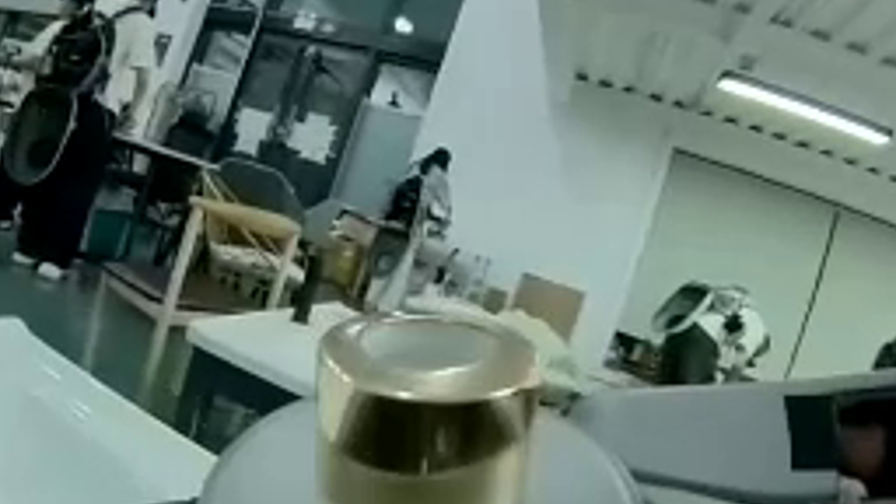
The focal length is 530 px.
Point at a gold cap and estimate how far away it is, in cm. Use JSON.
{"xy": [421, 400], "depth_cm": 5.6}
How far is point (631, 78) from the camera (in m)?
4.27
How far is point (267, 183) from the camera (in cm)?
205.8
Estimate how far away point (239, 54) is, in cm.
590.0
